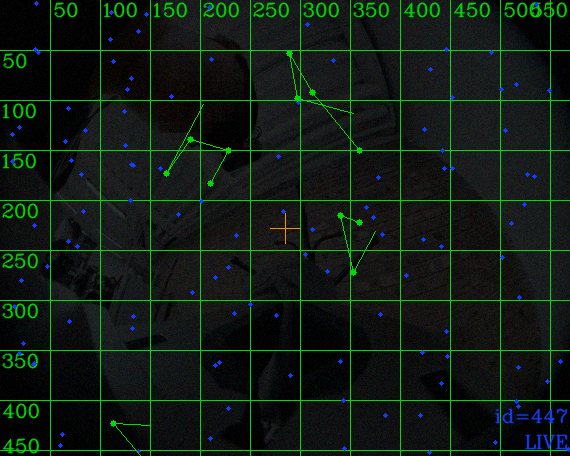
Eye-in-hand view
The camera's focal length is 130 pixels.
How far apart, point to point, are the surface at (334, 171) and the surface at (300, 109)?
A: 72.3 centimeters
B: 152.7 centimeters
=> A
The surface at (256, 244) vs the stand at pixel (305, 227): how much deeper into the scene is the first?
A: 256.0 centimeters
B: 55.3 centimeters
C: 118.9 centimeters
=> B
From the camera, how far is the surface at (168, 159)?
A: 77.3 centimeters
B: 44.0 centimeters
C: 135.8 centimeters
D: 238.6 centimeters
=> C
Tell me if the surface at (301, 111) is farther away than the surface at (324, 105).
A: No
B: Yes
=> B
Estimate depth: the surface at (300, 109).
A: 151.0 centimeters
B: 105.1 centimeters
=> B
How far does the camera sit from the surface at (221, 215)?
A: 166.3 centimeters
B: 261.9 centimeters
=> A
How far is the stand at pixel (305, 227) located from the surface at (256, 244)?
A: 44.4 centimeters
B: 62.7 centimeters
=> B
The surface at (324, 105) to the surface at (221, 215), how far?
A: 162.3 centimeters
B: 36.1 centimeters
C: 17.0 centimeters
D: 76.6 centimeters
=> A
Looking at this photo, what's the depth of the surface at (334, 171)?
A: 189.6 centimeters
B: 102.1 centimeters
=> B
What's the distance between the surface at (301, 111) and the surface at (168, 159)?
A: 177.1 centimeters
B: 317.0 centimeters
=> A
